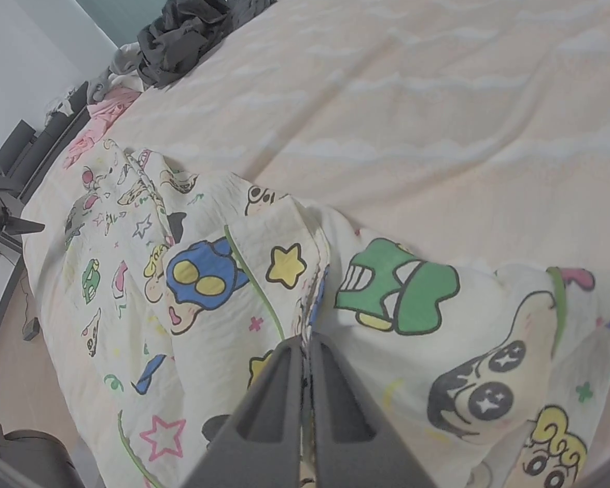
Is it more than 6 cm from the camera to the spot at pixel (335,212)? Reply YES or NO.
Answer: YES
Tell me how far into the scene the spot at pixel (72,252) sits, measured from the camera. Answer in cm.
Answer: 27.1 cm
What depth would a depth sensor at the camera report for the spot at pixel (471,36) (cm)?
Answer: 16.6 cm
How far is the spot at pixel (91,279) from where the picture was taken (cm)?
Answer: 23.4 cm
